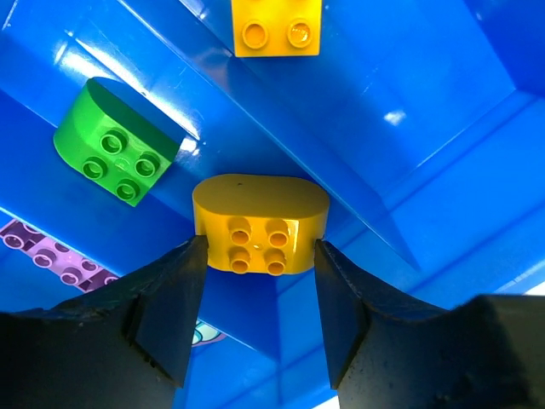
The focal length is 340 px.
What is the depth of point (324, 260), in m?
0.116
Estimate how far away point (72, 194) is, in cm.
13.9
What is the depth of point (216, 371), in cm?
19.3
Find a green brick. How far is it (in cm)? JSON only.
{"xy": [105, 140], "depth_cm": 13.8}
